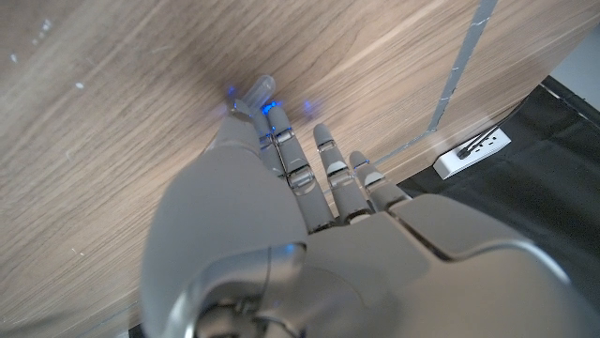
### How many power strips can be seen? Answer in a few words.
Just one

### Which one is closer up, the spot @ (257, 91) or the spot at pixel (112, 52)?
spot at pixel (112, 52)

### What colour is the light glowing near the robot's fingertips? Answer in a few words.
Blue

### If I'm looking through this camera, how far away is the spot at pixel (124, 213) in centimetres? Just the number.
19.5

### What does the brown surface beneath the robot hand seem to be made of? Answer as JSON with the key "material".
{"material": "wood or wood-look laminate"}

